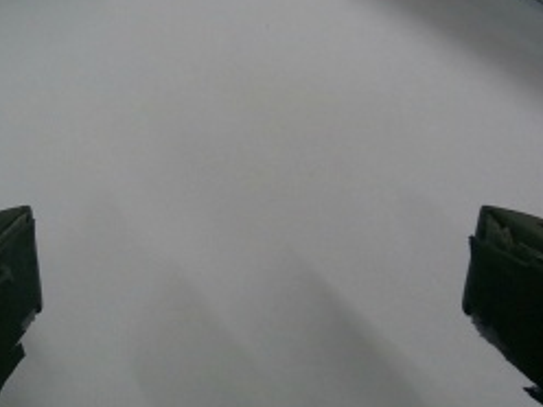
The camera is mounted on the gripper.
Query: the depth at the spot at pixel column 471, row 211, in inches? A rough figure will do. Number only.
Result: 6
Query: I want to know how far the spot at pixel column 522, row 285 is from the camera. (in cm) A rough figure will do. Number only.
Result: 8
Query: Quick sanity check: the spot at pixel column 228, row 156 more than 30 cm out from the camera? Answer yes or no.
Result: no
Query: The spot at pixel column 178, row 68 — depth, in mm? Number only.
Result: 174
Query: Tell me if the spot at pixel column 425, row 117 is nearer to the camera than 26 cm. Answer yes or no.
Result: yes
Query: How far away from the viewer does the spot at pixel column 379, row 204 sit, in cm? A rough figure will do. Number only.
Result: 16
